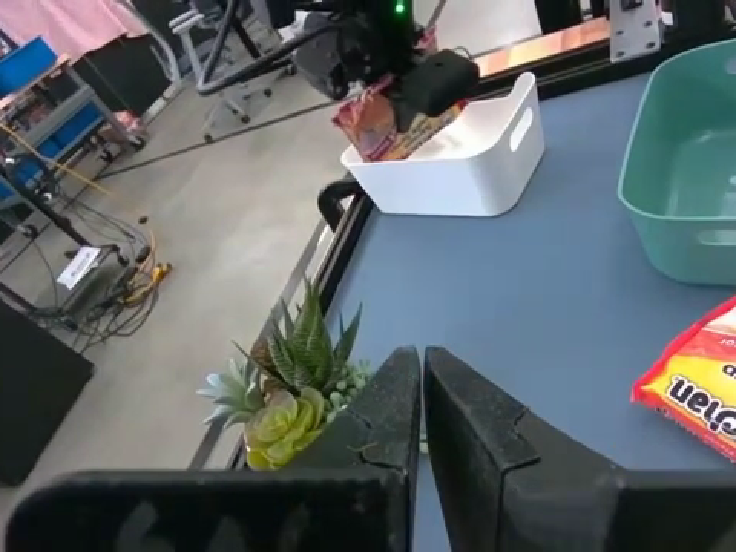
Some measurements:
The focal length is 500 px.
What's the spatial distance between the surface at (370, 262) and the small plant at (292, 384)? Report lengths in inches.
8.8 inches
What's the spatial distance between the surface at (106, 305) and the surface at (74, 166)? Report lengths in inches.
102.4 inches
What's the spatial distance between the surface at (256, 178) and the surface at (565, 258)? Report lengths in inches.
112.3 inches
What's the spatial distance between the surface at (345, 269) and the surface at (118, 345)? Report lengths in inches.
89.2 inches
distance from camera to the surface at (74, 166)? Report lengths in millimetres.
4718 millimetres
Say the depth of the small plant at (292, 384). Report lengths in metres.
0.347 metres
